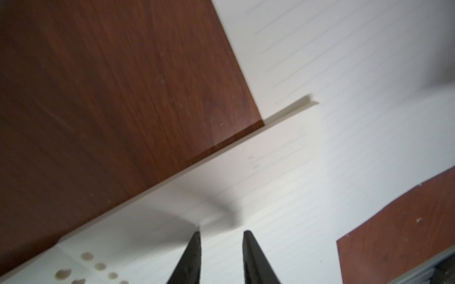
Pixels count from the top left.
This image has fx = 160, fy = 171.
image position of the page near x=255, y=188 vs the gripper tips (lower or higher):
higher
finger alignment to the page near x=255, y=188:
right: 1.9 centimeters / up: 1.9 centimeters
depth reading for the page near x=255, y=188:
10.1 centimeters
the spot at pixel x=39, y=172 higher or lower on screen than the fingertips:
higher
